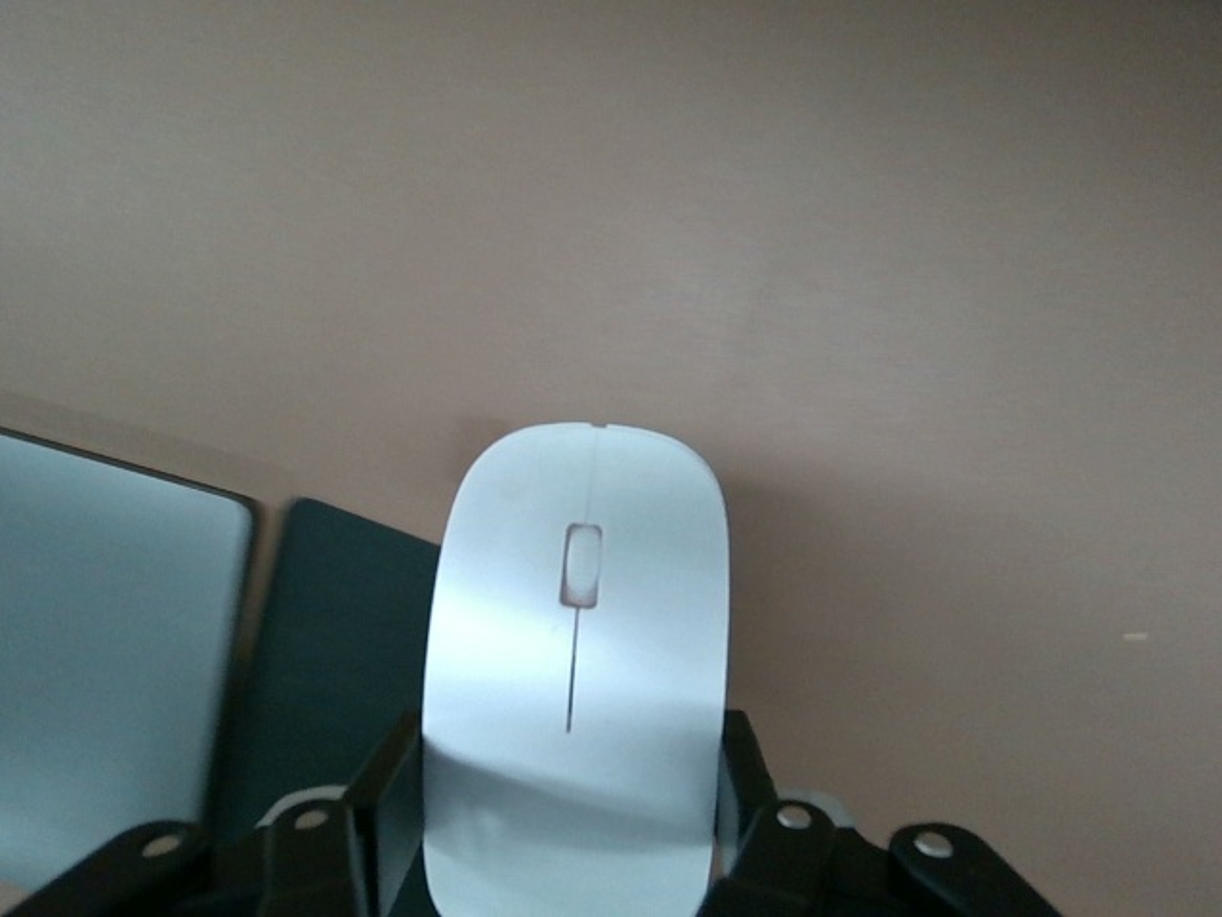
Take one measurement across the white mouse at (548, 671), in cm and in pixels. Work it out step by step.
Actual span ≈ 5.7 cm
Edge pixels: (426, 666), (724, 680)
Span in the image = √((724 - 426)² + (680 - 666)²) = 298 px
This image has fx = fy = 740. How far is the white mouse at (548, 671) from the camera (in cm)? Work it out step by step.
Depth = focal length × actual span / span in the image = 740 × 5.7 / 298 = 14.2 cm
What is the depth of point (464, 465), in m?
0.312
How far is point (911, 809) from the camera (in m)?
0.297
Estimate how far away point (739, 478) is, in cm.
29.6
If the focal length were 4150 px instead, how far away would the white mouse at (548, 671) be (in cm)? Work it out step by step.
Depth = focal length × actual span / span in the image = 4150 × 5.7 / 298 = 79.4 cm
